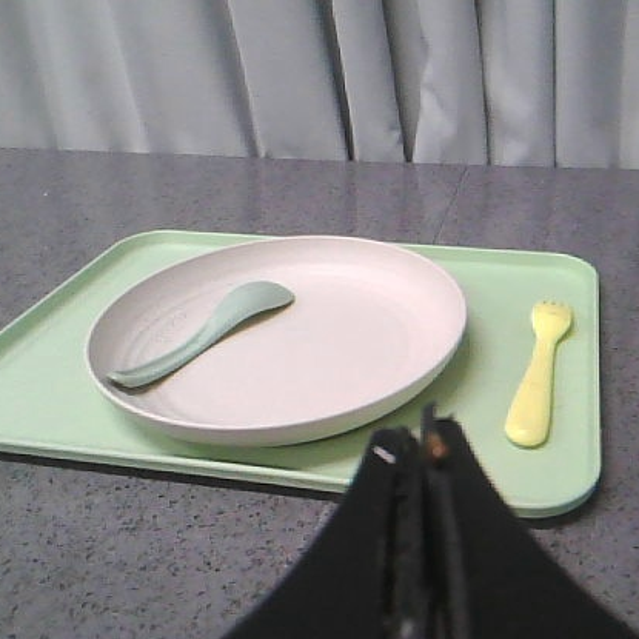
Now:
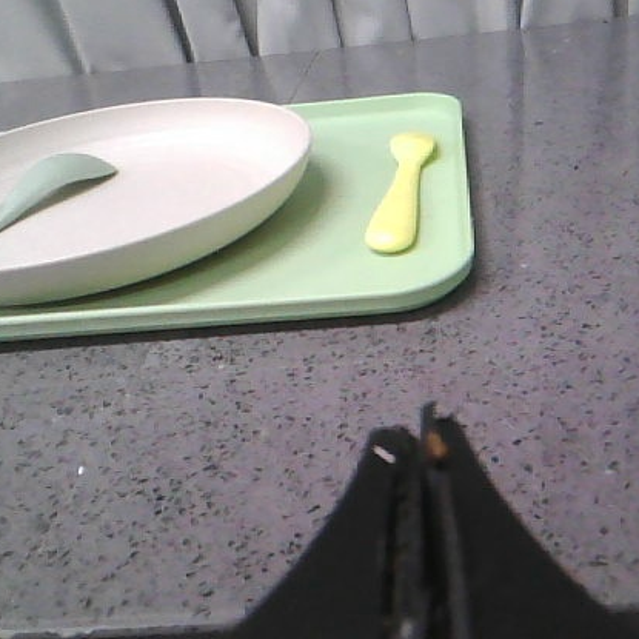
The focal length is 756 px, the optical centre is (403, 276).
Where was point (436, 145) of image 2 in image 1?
[572, 321]
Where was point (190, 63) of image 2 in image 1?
[351, 162]
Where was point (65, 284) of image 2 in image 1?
[265, 443]
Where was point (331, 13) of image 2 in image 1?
[484, 133]
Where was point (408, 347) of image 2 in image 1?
hidden
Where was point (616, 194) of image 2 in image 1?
out of view
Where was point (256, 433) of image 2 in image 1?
hidden
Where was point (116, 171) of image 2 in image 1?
[294, 299]
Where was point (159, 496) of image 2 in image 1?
out of view
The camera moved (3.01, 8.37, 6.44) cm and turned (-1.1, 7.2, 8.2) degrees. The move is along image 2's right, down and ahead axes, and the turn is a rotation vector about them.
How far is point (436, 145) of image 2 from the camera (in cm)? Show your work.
Match in image 1: (572, 321)
Lens distortion: small
Corrected for the turn = (572, 321) rotated by (1.1, -7.2, -8.2) degrees = (478, 288)
Disparity in y = 288 - 145 = 143 px
Pixels from centre = 288 - 276 = 12 px
Depth = (focal length × move down - pixels from centre × move ahead) / disparity = (756 × 8.37 - 12 × 6.44) / 143 = (6327.72 - 77.28) / 143 = 6250.44 / 143 = 43.7 cm
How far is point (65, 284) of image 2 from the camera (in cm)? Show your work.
Match in image 1: (265, 443)
Lens distortion: small
Corrected for the turn = (265, 443) rotated by (1.1, -7.2, -8.2) degrees = (190, 458)
Disparity in y = 458 - 284 = 174 px
Pixels from centre = 458 - 276 = 182 px
Depth = (focal length × move down - pixels from centre × move ahead) / disparity = (756 × 8.37 - 182 × 6.44) / 174 = (6327.72 - 1172.08) / 174 = 5155.64 / 174 = 29.6 cm
